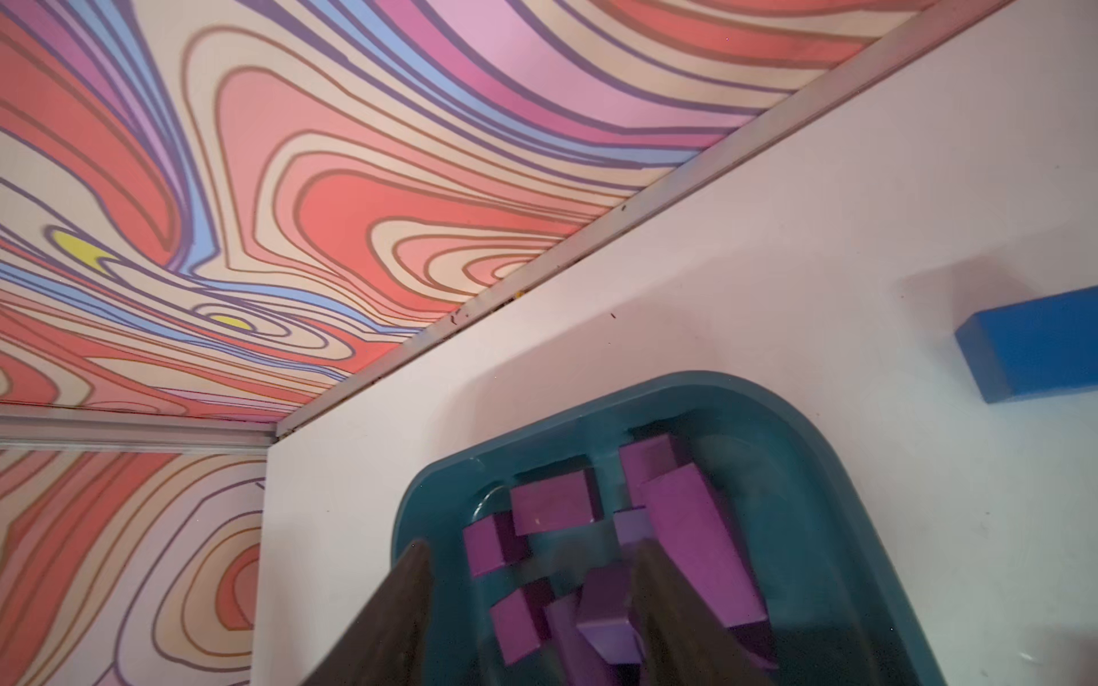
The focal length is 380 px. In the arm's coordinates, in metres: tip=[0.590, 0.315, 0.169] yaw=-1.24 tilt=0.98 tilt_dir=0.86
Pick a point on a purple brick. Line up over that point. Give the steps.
Purple brick: at (684, 508)
Spot straight below the gripper: (671, 528)
Gap right in the picture ~ 0.007 m
Gap up in the picture ~ 0.008 m
Picture right, in the arm's axes = (cos(yaw), sin(yaw)) = (cos(-1.24), sin(-1.24)) = (0.325, -0.946)
Picture up, in the arm's axes = (-sin(yaw), cos(yaw)) = (0.946, 0.325)
Move = gap right * picture right + gap up * picture up = 0.007 * (0.325, -0.946) + 0.008 * (0.946, 0.325) = (0.010, -0.004) m
Goal = tip + move = (0.590, 0.315) + (0.010, -0.004) = (0.600, 0.311) m
Distance to move = sqrt(0.010**2 + (-0.004)**2) = 0.011 m
Lined up already (within 0.02 m)? 0.011 < 0.02, so yes
